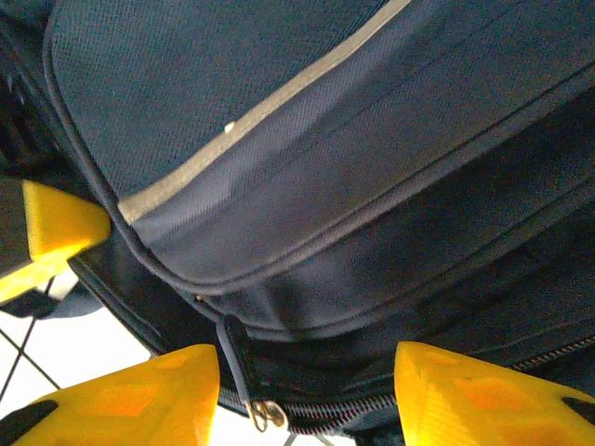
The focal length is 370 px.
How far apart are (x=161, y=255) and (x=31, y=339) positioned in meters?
0.20

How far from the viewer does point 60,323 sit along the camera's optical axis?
0.860ft

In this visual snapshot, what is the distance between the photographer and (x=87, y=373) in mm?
255

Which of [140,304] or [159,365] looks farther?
[140,304]

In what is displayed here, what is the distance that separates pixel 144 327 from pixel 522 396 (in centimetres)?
15.2

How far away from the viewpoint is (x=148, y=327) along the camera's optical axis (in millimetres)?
168

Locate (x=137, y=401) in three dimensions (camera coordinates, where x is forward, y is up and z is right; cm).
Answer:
(7.0, -3.4, -3.1)

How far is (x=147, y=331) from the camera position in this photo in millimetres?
167

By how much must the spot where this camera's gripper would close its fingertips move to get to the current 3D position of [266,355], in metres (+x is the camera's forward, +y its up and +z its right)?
(0.055, -0.018, -0.015)

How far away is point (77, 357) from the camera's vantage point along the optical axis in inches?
10.12

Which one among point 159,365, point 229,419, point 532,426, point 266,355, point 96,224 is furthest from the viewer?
point 229,419

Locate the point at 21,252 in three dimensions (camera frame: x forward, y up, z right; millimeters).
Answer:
(153, -11, -116)

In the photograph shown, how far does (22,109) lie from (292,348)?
17.4 cm

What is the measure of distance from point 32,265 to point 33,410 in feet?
0.39

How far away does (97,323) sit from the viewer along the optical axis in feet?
0.82

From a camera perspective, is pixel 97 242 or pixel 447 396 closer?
pixel 447 396

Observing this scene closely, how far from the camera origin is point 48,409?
62 millimetres

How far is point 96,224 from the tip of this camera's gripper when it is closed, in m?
0.14

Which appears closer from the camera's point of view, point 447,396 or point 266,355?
point 447,396

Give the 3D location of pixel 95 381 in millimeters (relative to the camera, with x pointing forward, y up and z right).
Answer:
(71, -30, -39)

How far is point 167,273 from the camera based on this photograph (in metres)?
0.15

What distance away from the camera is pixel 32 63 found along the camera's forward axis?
16.9 cm

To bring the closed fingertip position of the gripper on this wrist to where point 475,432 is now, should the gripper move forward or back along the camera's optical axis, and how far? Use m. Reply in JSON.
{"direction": "back", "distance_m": 0.039}

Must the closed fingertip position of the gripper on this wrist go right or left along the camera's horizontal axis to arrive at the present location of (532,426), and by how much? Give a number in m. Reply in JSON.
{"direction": "right", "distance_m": 0.035}

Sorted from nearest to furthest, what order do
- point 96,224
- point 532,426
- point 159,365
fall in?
point 532,426 < point 159,365 < point 96,224
